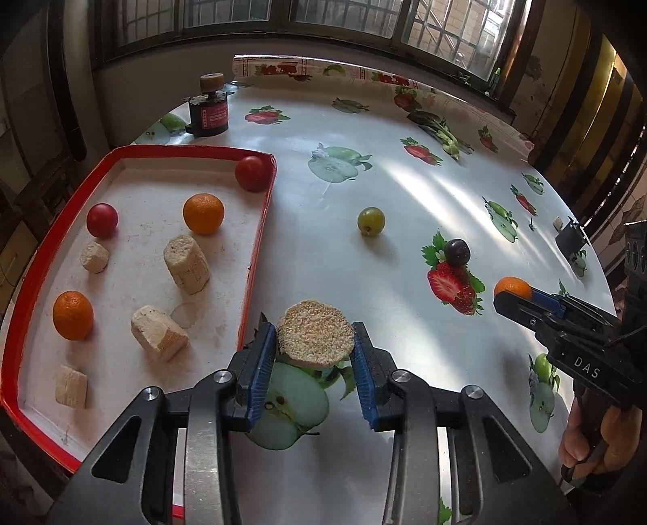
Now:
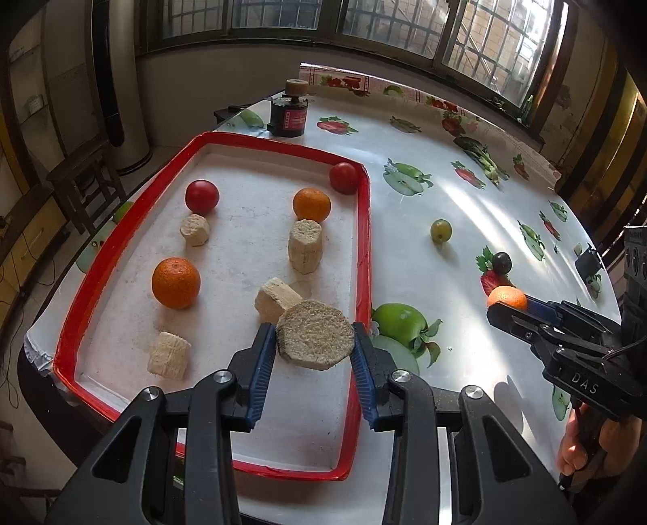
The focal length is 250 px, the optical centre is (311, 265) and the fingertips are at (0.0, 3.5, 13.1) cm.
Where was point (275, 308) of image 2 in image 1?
[143, 340]
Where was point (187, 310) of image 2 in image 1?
[86, 341]
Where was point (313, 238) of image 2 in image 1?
[182, 256]
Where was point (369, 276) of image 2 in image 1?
[256, 292]
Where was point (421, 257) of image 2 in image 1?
[343, 258]
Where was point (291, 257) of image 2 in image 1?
[173, 277]
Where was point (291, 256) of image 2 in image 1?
[173, 276]
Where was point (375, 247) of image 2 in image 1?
[281, 252]
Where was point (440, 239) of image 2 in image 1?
[368, 232]
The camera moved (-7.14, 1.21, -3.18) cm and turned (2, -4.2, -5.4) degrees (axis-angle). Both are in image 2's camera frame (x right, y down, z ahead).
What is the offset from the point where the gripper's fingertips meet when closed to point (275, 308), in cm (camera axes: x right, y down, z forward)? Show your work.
Same point in image 1: (143, 340)
Lens distortion: too large to triangulate
Estimated depth ≈ 15.6 cm
Right of the camera = (x − centre x) × depth ÷ focal length = (275 − 311) × 15.6 ÷ 250 = -2.2 cm
Down from the camera = (y − centre y) × depth ÷ focal length = (308 − 265) × 15.6 ÷ 250 = 2.7 cm
From the fingertips = (right, down, depth) − fingertips = (-2.2, 2.7, 15.6) − (0.0, 3.5, 13.1) = (-2.2, -0.8, 2.5) cm
If I closed now, would that point be between the fingertips? no
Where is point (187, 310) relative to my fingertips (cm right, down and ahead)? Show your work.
Same point in image 1: (86, 341)
Lens distortion: too large to triangulate
Estimated depth ≈ 16.6 cm
Right of the camera ≈ -9.1 cm
Down from the camera ≈ 3.4 cm
From the fingertips = (right, down, depth) − fingertips = (-9.1, 3.4, 16.6) − (0.0, 3.5, 13.1) = (-9.1, -0.1, 3.5) cm
If I closed now, would that point be between the fingertips? no
